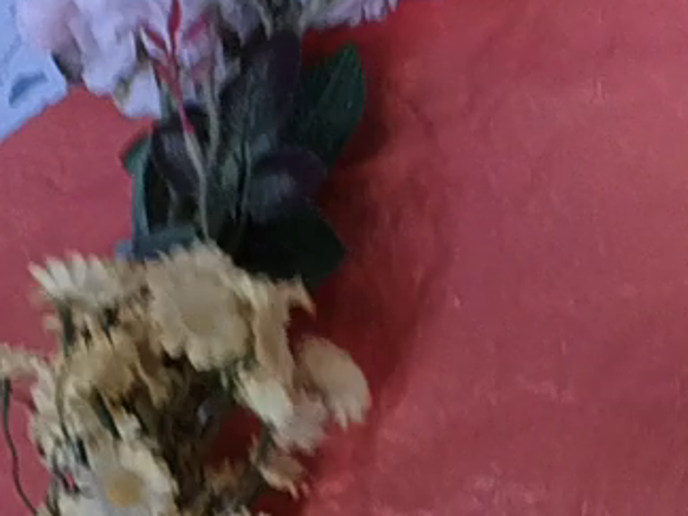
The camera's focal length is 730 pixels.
camera depth of pixel [294, 119] (centimeters) = 20
distance from camera to pixel [648, 79] (centimeters) = 17
distance from camera to pixel [572, 117] (centimeters) = 18
Euclidean distance pixel [648, 79] to pixel [39, 22] (centimeters) = 22
lens-to-pixel [39, 22] distance (centimeters) = 25
pixel [98, 22] depth (centimeters) = 21
